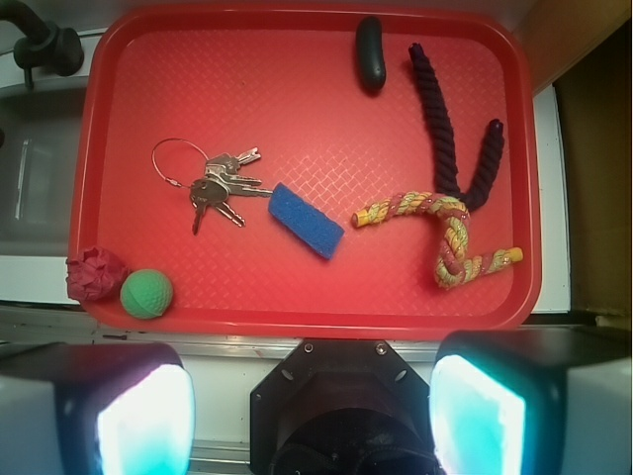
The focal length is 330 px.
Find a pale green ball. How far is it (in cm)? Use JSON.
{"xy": [146, 293], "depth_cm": 25.7}
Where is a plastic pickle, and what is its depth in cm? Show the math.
Position in the image: (371, 54)
Edges: (356, 57), (383, 54)
Size in the image = sqrt((383 - 356)^2 + (57 - 54)^2) = 27 px
Actual size ≈ 2.4 cm
Depth = focal length * actual size / size in the image = 330 * 2.4 / 27 = 29.3 cm
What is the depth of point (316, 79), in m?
0.307
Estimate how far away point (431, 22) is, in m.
0.302
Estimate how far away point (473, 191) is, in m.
0.283
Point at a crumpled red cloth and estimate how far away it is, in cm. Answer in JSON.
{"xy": [95, 275], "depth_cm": 25.8}
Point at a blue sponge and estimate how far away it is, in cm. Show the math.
Position in the image: (307, 219)
Edges: (294, 234), (314, 208)
Size in the image = sqrt((314 - 294)^2 + (234 - 208)^2) = 33 px
Actual size ≈ 2.9 cm
Depth = focal length * actual size / size in the image = 330 * 2.9 / 33 = 29.0 cm
